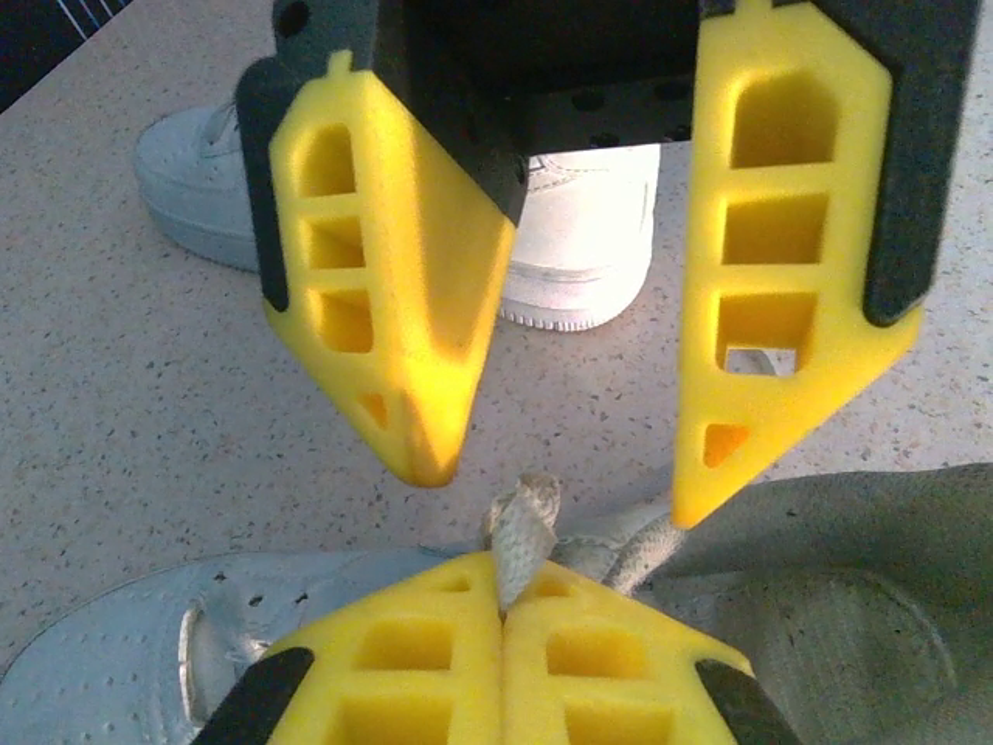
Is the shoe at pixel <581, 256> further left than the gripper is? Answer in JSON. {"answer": false}
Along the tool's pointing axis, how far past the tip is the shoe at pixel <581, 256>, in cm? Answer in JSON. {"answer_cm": 17.2}
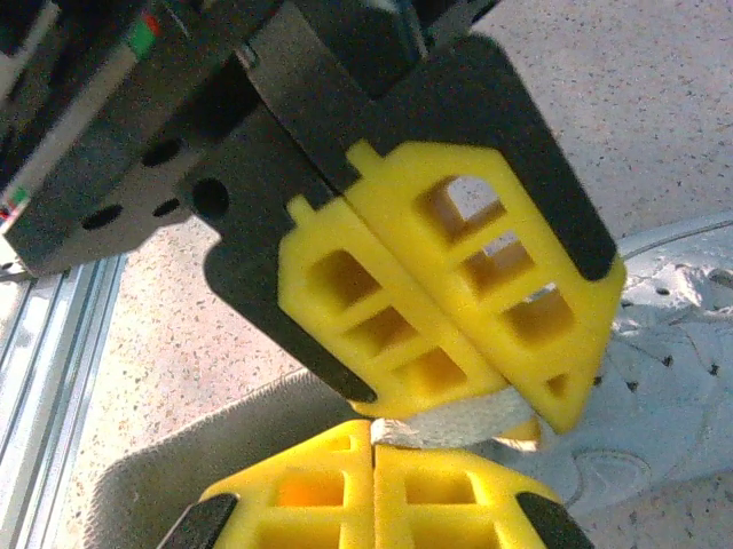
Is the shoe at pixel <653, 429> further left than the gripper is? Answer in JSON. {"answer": false}
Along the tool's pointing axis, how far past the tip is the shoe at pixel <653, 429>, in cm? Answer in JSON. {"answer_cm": 2.2}
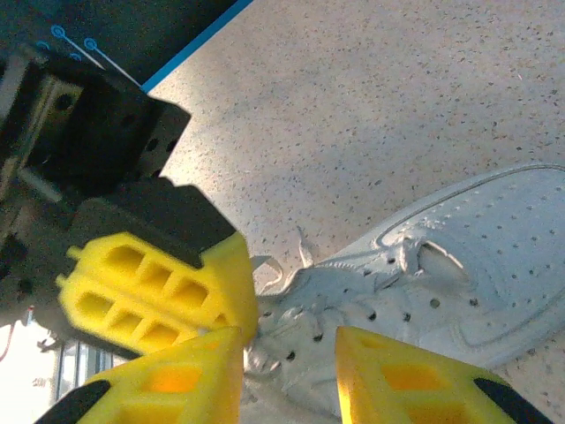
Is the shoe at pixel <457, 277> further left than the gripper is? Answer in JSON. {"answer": false}
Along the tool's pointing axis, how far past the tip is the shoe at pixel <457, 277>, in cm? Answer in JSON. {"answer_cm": 4.7}
